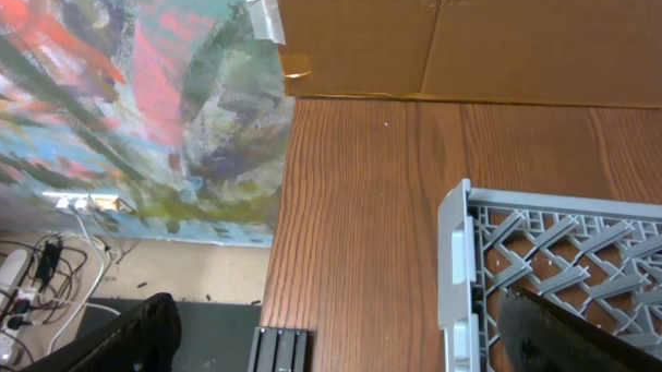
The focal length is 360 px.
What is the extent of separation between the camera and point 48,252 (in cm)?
135.3

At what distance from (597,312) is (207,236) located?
3.844ft

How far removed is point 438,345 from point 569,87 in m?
0.41

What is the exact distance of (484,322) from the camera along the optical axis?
0.38 metres

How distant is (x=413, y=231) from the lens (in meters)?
0.46

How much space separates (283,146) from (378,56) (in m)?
0.31

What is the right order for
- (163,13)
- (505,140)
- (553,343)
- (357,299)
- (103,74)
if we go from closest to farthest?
1. (553,343)
2. (357,299)
3. (163,13)
4. (505,140)
5. (103,74)

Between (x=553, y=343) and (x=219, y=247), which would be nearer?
(x=553, y=343)

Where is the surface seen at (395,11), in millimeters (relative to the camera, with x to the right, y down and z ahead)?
(80, -216, 435)

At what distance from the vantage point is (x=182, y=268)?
132.3cm

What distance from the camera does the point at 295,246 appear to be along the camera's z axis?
458 millimetres

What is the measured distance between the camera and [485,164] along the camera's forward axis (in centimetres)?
49.9

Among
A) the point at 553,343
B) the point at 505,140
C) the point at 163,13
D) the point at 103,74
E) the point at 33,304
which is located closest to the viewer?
the point at 553,343

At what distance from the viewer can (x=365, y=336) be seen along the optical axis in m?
0.40

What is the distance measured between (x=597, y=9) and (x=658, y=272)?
0.31 metres

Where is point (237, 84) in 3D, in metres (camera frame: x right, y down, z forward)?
(-0.155, -0.167, 0.584)

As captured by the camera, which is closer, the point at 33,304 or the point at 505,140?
the point at 505,140

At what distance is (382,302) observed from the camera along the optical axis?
418 mm

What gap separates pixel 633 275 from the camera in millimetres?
379

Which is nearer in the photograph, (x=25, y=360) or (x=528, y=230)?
(x=528, y=230)

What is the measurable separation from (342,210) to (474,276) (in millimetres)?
199

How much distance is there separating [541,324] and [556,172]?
0.50 meters

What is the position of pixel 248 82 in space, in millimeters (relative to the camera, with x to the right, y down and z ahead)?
(-135, -169, 577)
